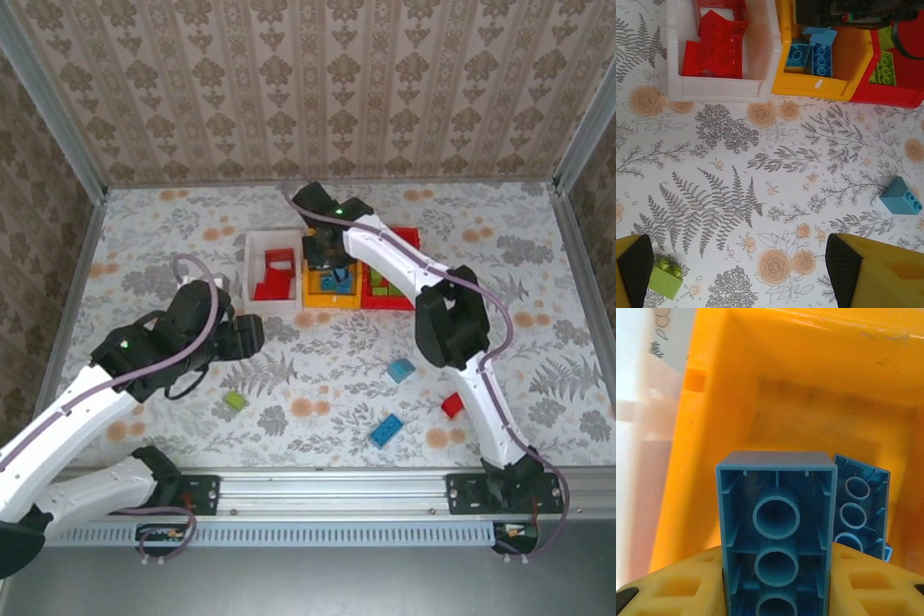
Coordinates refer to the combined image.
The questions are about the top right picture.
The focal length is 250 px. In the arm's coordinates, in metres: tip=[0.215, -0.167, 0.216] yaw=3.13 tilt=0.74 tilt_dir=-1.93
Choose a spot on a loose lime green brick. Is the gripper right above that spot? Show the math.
Loose lime green brick: pixel (666, 277)
Where the gripper would land: (686, 225)
Error right in the image ≈ -0.021 m
Error up in the image ≈ -0.047 m
Image right, in the arm's axes = (cos(yaw), sin(yaw)) = (cos(3.13), sin(3.13)) = (-1.000, 0.012)
Image up, in the arm's axes = (-sin(yaw), cos(yaw)) = (-0.012, -1.000)
Move = error right × image right + error up × image up = -0.021 × (-1.000, 0.012) + (-0.047) × (-0.012, -1.000) = (0.022, 0.047) m
Goal = tip + move = (0.215, -0.167) + (0.022, 0.047) = (0.237, -0.120) m
Distance to move = √(0.022² + 0.047²) = 0.052 m
Lined up (within 0.02 m)? 0.052 ≥ 0.02, so no
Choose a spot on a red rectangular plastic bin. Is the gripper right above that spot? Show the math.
Red rectangular plastic bin: pixel (896, 98)
Where the gripper would land: (686, 225)
Error right in the image ≈ 0.288 m
Error up in the image ≈ 0.168 m
Image right, in the arm's axes = (cos(yaw), sin(yaw)) = (cos(3.13), sin(3.13)) = (-1.000, 0.012)
Image up, in the arm's axes = (-sin(yaw), cos(yaw)) = (-0.012, -1.000)
Move = error right × image right + error up × image up = 0.288 × (-1.000, 0.012) + 0.168 × (-0.012, -1.000) = (-0.290, -0.165) m
Goal = tip + move = (0.215, -0.167) + (-0.290, -0.165) = (-0.075, -0.332) m
Distance to move = √((-0.290)² + (-0.165)²) = 0.334 m
Lined up (within 0.02 m)? 0.334 ≥ 0.02, so no
